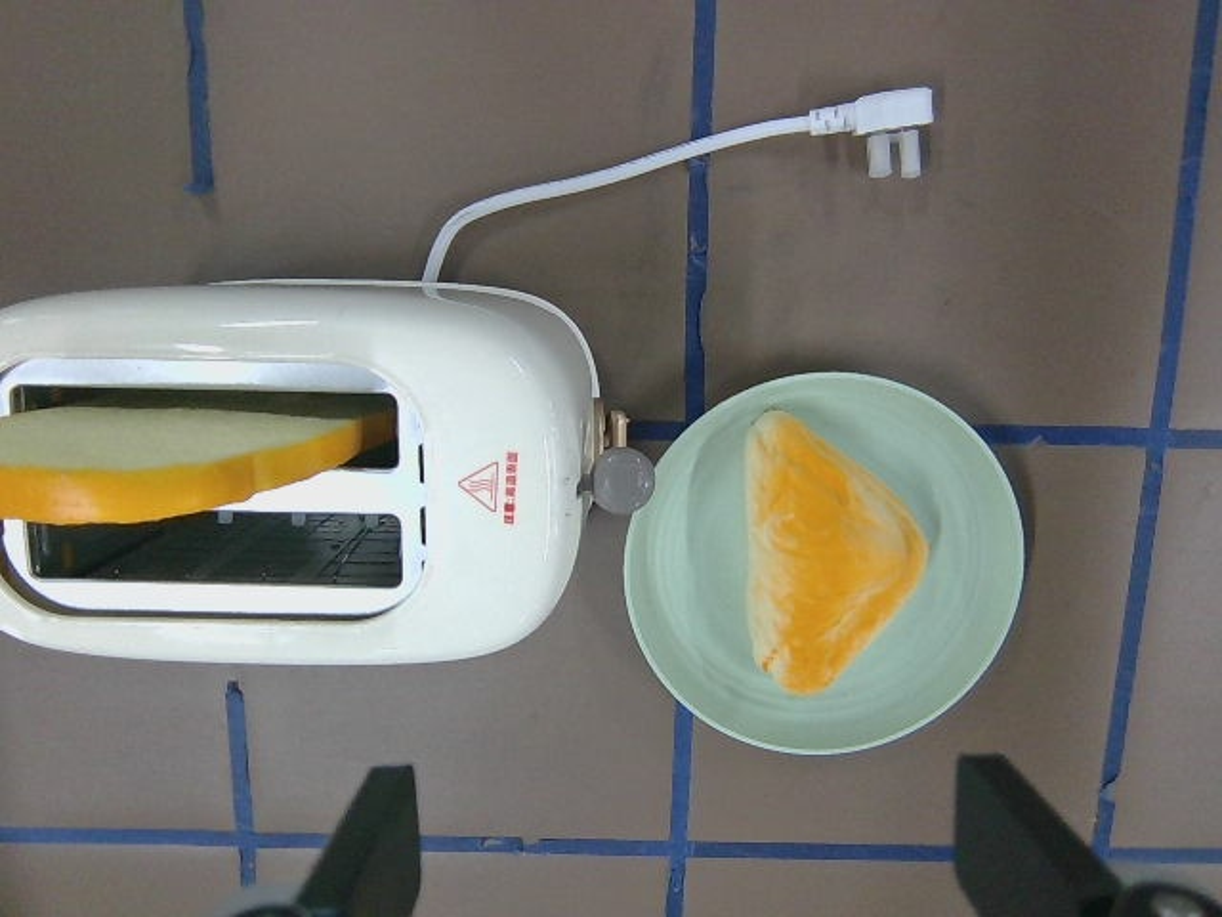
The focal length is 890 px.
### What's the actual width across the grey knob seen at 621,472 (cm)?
2 centimetres.

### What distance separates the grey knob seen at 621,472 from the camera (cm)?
32 centimetres.

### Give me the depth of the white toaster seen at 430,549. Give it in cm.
30 centimetres.

